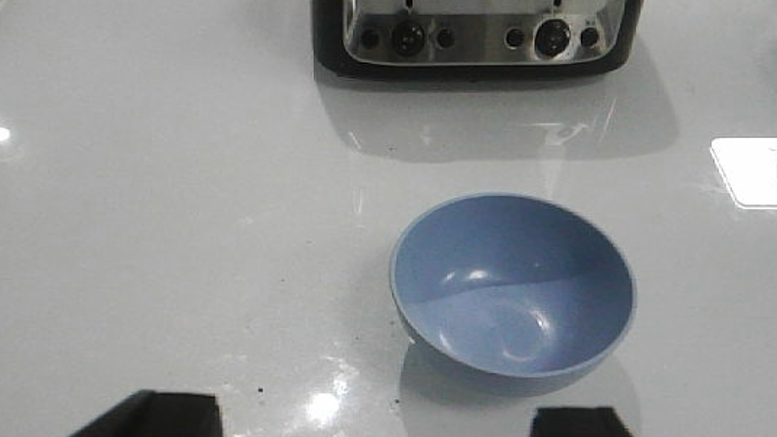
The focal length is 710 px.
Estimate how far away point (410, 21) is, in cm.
55.7
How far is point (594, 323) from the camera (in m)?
0.404
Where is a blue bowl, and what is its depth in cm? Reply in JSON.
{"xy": [513, 286], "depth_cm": 45.2}
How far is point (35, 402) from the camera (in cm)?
40.0
